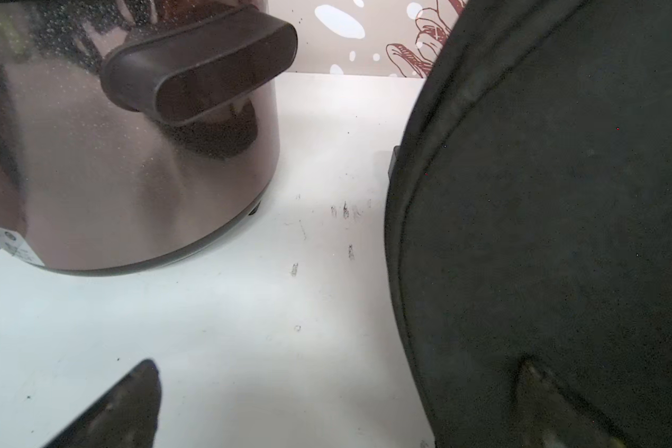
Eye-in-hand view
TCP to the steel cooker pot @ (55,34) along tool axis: 7 cm
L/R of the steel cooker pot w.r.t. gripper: Left
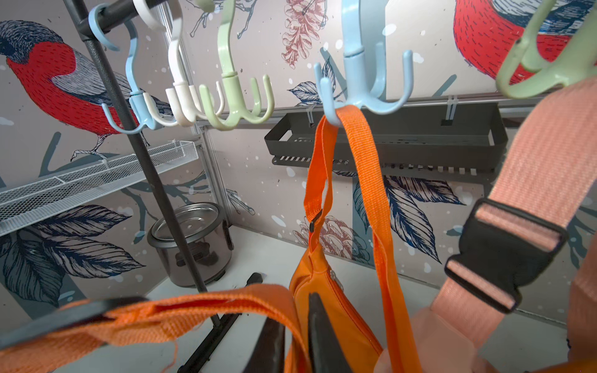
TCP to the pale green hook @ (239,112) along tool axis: 15 cm
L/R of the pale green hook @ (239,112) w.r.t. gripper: Left
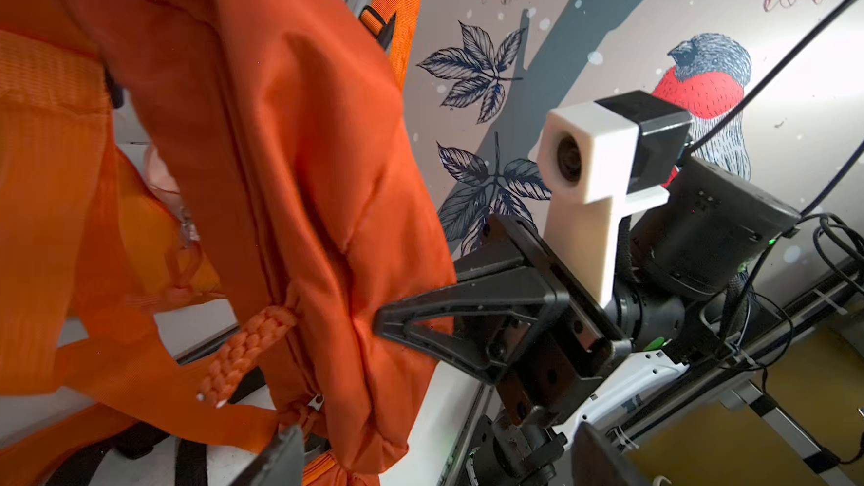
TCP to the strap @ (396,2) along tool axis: 39 cm
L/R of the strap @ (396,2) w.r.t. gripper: Left
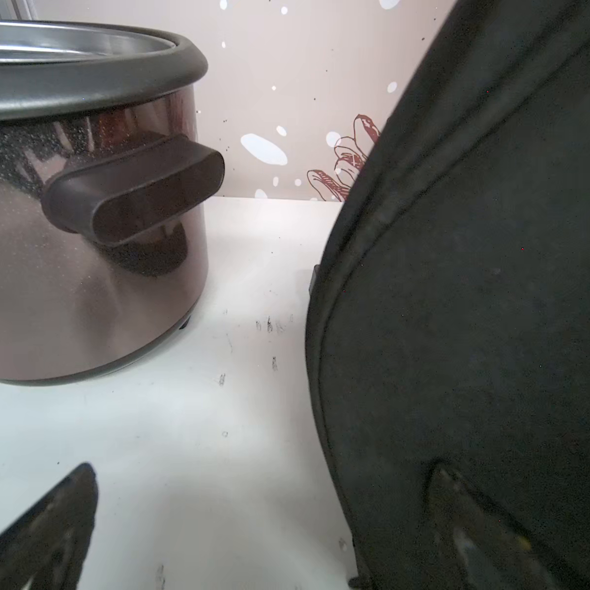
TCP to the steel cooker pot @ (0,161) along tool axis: 7 cm
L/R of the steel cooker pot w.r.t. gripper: Left
